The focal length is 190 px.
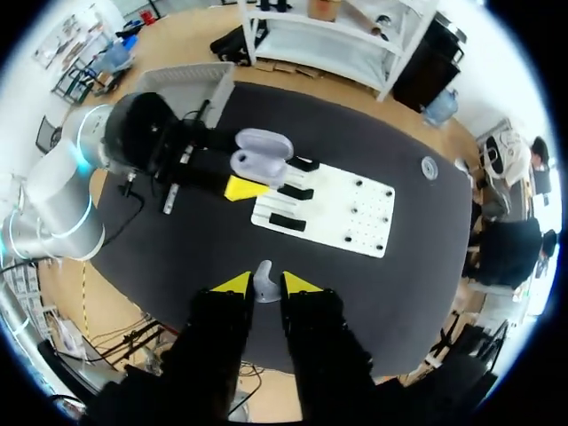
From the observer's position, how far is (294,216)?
371mm

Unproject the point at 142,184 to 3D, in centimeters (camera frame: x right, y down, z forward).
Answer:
(-33.7, -6.0, 39.8)

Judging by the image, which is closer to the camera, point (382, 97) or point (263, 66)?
point (382, 97)

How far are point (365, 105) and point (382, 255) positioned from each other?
4.465 feet

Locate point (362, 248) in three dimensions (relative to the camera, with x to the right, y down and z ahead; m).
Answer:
(0.188, 0.088, 0.357)

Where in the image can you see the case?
[260,152]

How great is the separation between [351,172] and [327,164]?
0.059 meters

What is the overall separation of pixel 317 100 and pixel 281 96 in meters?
0.092

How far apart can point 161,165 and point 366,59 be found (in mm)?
1844

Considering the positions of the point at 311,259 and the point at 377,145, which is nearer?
the point at 311,259

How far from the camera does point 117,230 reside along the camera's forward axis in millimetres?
383

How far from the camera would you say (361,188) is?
374 millimetres

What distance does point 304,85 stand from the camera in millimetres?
1258

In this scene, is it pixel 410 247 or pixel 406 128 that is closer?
pixel 410 247

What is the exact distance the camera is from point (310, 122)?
0.407 m

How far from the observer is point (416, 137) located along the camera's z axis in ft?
3.806

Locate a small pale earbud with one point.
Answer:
(264,279)

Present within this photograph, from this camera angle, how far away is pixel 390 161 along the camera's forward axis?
387 mm

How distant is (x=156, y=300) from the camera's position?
1.175 ft
